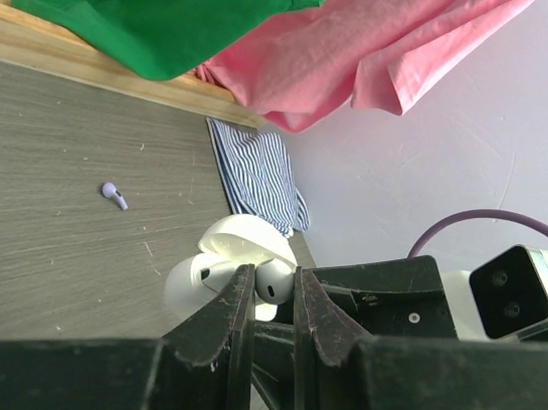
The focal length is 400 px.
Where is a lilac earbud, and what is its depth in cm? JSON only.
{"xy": [114, 194], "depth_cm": 39.7}
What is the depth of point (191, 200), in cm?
51.1
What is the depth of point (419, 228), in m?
0.712
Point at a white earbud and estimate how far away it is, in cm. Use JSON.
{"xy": [275, 283], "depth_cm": 14.3}
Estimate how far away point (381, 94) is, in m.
0.522
